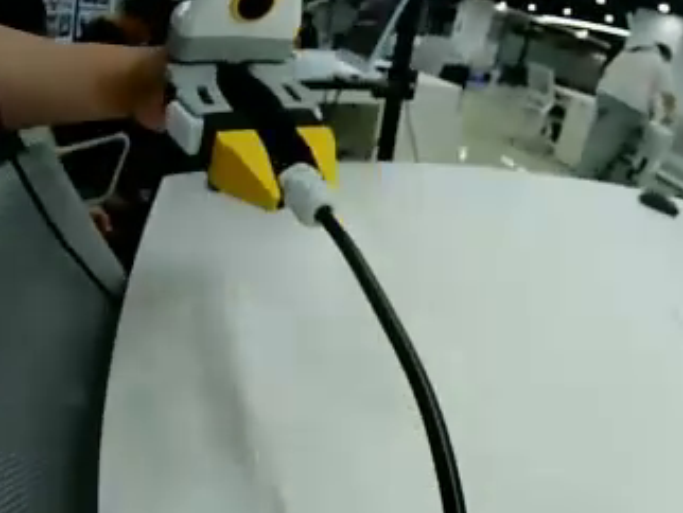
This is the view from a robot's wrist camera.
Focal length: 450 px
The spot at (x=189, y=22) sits 23.2 centimetres from the camera.
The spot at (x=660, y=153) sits 288.3 centimetres from the camera.
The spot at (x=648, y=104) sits 285.9 centimetres from the camera.
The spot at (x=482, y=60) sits 543.1 centimetres from the camera.
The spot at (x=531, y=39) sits 527.7 centimetres from the camera.
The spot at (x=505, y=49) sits 544.7 centimetres from the camera.
